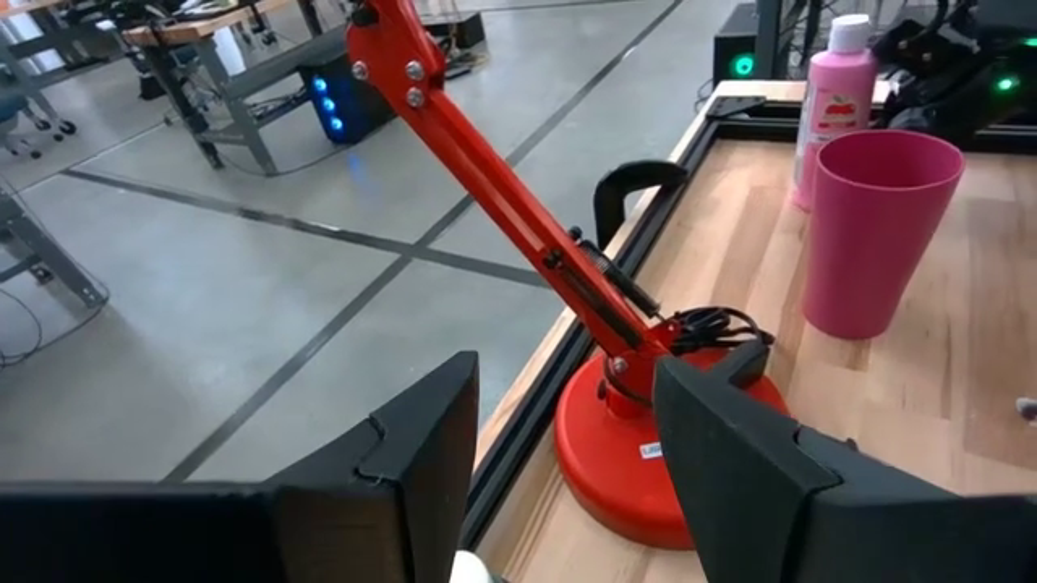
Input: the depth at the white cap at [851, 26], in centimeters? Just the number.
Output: 39.7
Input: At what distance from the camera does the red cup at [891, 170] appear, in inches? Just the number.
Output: 13.6
